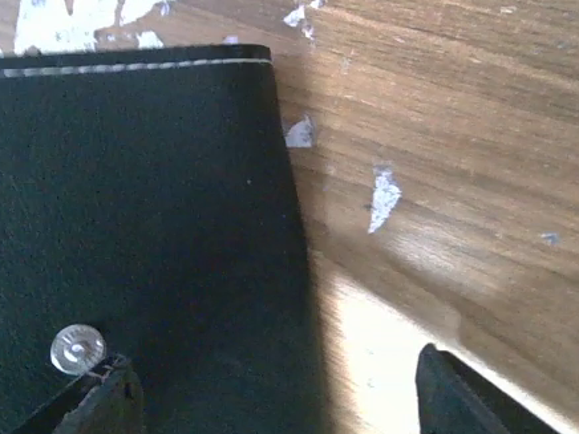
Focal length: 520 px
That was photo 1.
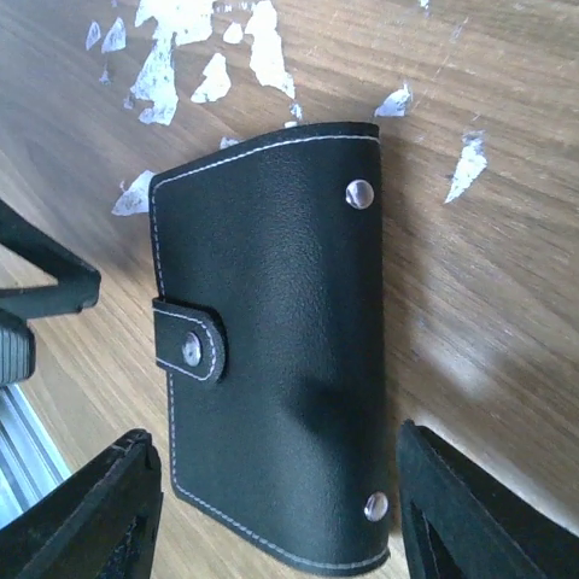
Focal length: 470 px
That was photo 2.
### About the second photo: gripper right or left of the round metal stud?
right

